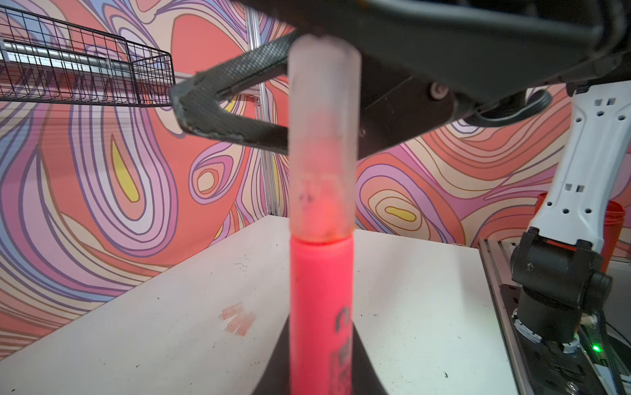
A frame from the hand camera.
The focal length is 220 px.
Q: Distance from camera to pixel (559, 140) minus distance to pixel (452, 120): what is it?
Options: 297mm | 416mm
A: 416mm
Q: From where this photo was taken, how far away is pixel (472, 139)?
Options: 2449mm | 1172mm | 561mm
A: 561mm
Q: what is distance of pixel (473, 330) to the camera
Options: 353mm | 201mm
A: 353mm
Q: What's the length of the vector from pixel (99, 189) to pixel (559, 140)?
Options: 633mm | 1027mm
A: 1027mm
